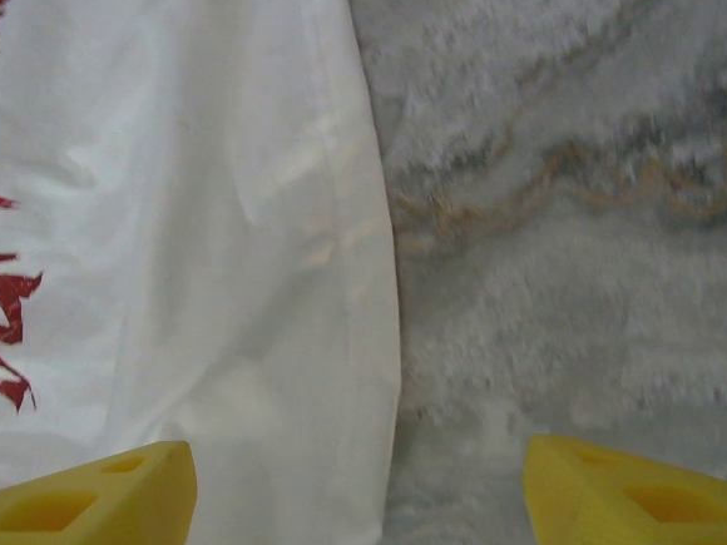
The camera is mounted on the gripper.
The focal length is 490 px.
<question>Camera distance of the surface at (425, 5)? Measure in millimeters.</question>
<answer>Approx. 161 millimeters.</answer>
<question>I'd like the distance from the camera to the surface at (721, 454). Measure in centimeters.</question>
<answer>Approx. 12.1 centimeters.</answer>
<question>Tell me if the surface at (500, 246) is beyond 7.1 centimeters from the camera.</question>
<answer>Yes.</answer>
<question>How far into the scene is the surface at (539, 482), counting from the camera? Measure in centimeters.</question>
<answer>Approx. 8.8 centimeters.</answer>
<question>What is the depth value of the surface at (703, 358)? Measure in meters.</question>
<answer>Approx. 0.124 meters.</answer>
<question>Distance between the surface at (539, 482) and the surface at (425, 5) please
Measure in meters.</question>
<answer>Approx. 0.146 meters.</answer>
